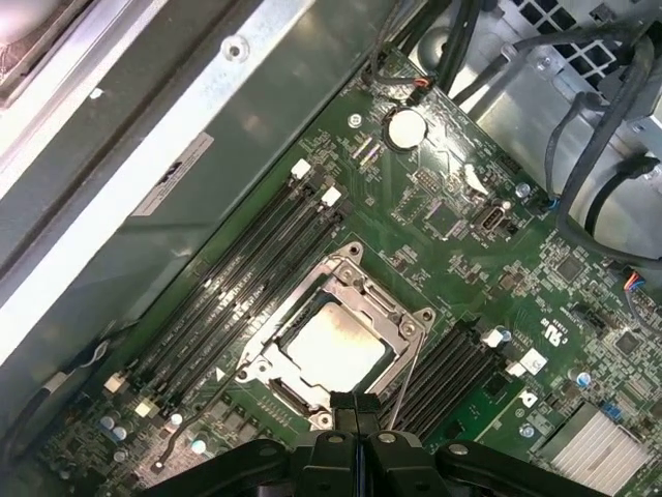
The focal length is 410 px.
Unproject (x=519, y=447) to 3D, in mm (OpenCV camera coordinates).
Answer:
(114, 117, 245)

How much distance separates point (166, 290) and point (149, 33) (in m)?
0.18

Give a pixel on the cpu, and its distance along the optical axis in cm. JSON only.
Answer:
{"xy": [336, 347], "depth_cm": 22.6}

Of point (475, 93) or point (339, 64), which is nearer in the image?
point (339, 64)

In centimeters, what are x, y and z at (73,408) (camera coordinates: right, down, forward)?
(-14.7, 8.9, 23.2)

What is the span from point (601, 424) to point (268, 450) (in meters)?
0.22

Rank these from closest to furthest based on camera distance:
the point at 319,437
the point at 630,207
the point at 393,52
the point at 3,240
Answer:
the point at 3,240 → the point at 319,437 → the point at 393,52 → the point at 630,207

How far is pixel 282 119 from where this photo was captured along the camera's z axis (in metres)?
0.17

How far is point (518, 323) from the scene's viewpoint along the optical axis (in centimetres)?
23.8

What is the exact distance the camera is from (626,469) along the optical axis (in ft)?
0.78

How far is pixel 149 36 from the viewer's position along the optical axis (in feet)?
0.24

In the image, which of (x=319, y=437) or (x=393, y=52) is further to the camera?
(x=393, y=52)

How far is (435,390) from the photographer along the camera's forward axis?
0.24 m

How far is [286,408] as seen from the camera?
237 millimetres

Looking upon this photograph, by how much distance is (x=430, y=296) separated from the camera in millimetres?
234

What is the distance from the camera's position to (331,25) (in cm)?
13.3

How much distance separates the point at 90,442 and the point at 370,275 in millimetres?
189

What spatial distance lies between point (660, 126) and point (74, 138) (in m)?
0.18
